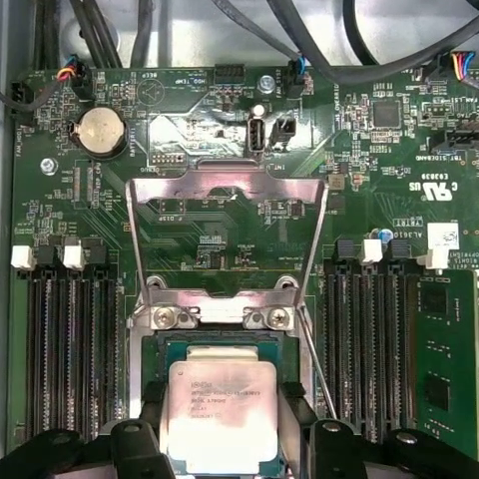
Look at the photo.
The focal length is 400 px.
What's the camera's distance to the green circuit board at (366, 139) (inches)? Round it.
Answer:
About 7 inches from the camera.
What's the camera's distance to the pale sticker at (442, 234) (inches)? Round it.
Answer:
About 7 inches from the camera.
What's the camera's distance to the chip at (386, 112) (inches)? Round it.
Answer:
About 7 inches from the camera.
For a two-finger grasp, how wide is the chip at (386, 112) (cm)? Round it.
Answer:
Maybe 1 centimeter.
